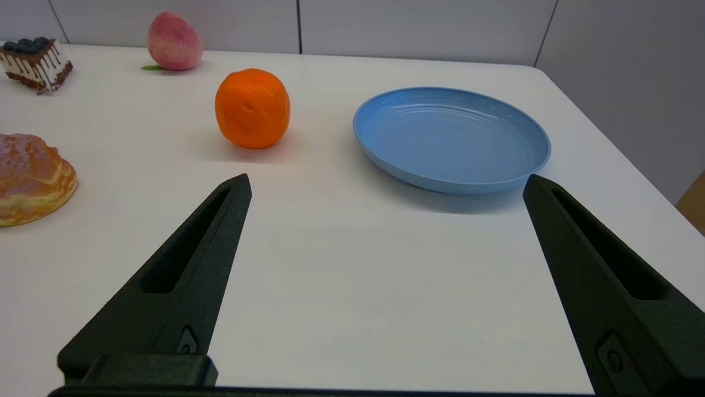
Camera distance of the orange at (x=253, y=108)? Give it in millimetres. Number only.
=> 336
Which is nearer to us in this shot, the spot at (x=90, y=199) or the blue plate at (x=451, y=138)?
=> spot at (x=90, y=199)
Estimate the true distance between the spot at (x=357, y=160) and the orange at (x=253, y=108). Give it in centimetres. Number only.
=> 11.5
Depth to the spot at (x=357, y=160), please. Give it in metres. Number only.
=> 0.375
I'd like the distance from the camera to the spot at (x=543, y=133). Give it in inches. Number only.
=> 14.5
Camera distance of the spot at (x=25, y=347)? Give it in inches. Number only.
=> 9.0
